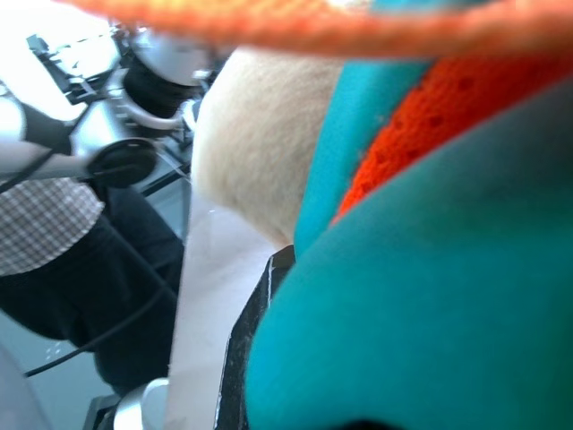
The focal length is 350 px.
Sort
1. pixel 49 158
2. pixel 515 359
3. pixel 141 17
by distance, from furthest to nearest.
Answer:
pixel 49 158
pixel 141 17
pixel 515 359

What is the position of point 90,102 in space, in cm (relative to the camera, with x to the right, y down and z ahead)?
(-16.5, -9.7, 30.3)

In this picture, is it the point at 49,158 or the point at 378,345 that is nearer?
the point at 378,345

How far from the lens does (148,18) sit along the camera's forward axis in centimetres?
7.2

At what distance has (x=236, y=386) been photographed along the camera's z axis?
6.8cm

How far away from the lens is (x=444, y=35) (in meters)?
0.051

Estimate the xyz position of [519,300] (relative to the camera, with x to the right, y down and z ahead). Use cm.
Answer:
(3.1, 1.1, 4.6)

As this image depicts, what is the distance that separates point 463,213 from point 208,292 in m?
0.343

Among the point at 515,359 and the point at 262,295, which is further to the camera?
the point at 262,295

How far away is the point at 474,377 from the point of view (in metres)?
0.046

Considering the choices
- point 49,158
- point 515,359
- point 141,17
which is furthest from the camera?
point 49,158

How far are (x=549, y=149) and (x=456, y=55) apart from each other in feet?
0.061

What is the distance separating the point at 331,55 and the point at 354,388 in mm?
50

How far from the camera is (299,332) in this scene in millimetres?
58

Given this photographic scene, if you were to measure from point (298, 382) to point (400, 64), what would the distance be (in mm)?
52

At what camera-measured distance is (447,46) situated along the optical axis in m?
0.051

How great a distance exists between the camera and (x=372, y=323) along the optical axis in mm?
52

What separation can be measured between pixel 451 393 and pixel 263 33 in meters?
0.065

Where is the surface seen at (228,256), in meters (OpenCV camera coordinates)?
(-0.059, 0.047, 0.394)

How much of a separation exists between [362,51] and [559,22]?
25mm

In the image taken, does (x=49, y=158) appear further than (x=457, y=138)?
Yes

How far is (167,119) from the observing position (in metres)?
0.308

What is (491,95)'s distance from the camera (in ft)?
0.170
